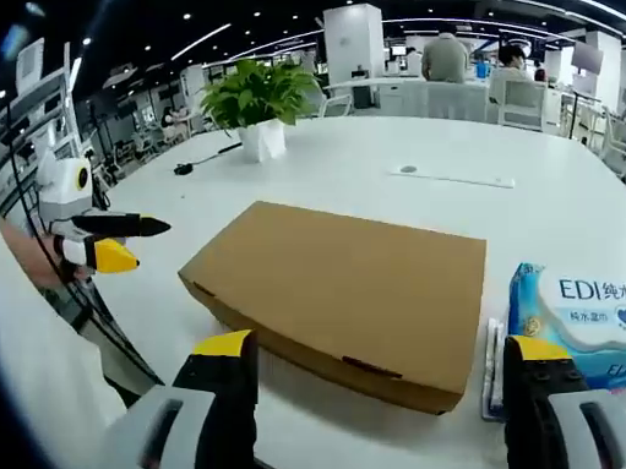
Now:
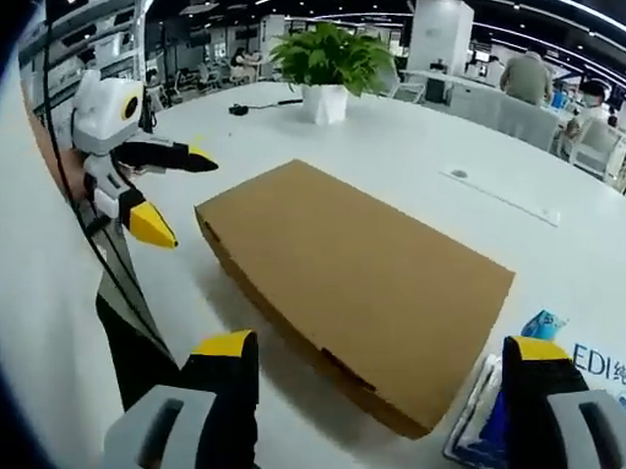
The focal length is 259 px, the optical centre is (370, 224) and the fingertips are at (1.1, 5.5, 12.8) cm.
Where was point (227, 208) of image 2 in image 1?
[210, 266]
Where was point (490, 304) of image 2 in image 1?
[472, 274]
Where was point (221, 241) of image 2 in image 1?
[215, 296]
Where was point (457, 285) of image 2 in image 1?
[438, 268]
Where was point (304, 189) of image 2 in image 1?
[273, 225]
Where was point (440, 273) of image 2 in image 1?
[420, 263]
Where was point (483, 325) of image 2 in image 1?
[472, 295]
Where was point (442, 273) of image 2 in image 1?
[422, 262]
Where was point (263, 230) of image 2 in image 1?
[252, 276]
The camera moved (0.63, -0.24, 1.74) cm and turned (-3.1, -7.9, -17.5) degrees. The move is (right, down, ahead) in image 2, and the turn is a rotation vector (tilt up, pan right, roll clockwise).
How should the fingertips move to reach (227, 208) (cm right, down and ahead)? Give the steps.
Match in image 1: (210, 266)
Lens distortion: too large to triangulate
Estimated depth ≈ 23.4 cm
Right of the camera ≈ -14.6 cm
Down from the camera ≈ -1.6 cm
From the fingertips = (right, down, depth) - fingertips = (-14.6, -1.6, 23.4) - (1.1, 5.5, 12.8) = (-15.7, -7.1, 10.6) cm
Between the fingers? no
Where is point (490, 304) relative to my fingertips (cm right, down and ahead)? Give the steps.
Match in image 1: (472, 274)
Lens distortion: too large to triangulate
Estimated depth ≈ 17.5 cm
Right of the camera ≈ 9.1 cm
Down from the camera ≈ 6.1 cm
From the fingertips = (right, down, depth) - fingertips = (9.1, 6.1, 17.5) - (1.1, 5.5, 12.8) = (8.0, 0.6, 4.7) cm
Between the fingers? no
